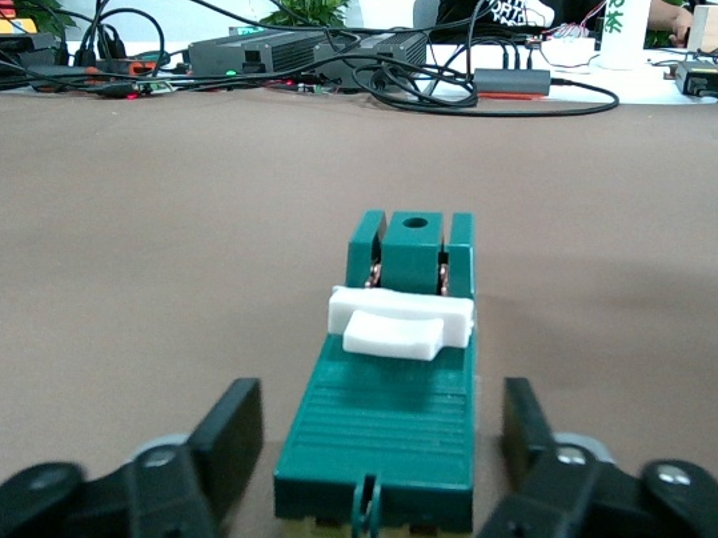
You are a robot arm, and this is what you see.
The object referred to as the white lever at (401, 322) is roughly 40 millimeters long.
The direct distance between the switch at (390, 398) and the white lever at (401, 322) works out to 20 millimeters.
